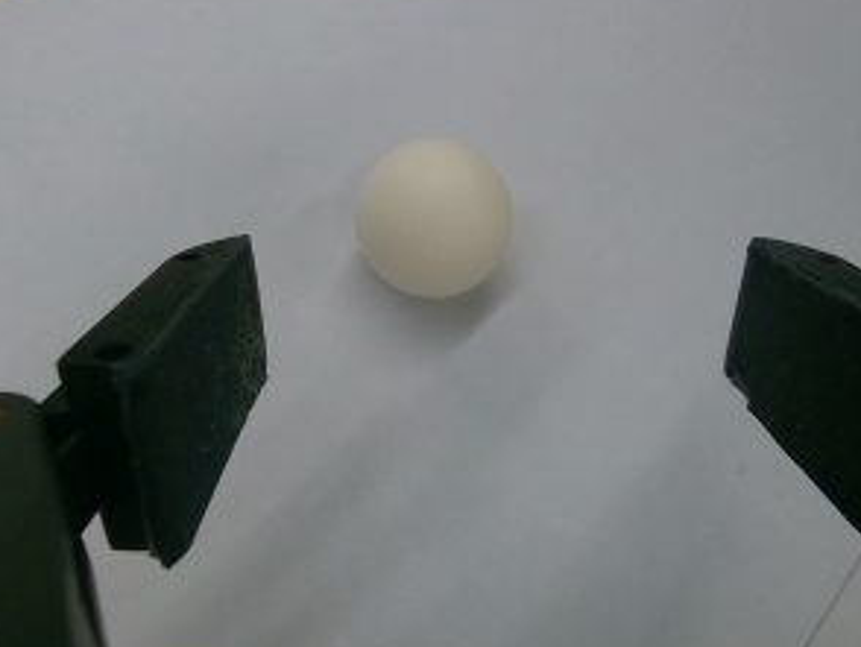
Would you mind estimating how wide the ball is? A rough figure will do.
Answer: 4 cm
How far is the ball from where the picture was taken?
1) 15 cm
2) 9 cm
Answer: 1
